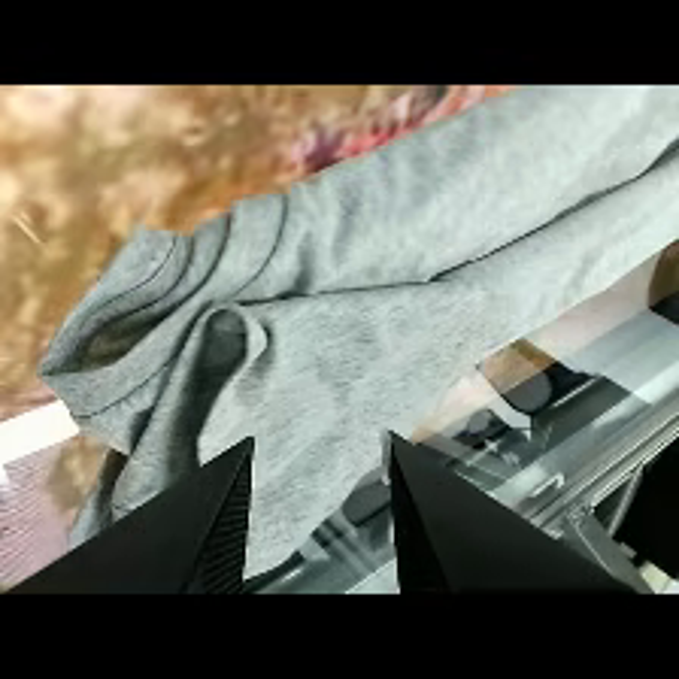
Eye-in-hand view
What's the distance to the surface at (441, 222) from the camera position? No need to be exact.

11 inches

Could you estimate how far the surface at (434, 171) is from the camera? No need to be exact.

11 inches

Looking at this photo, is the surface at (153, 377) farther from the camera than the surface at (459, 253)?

no

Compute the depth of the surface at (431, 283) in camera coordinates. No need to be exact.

12 inches

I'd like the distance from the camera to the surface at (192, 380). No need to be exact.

10 inches

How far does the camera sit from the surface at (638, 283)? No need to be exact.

20 inches

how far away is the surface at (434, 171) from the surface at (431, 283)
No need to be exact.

2 inches

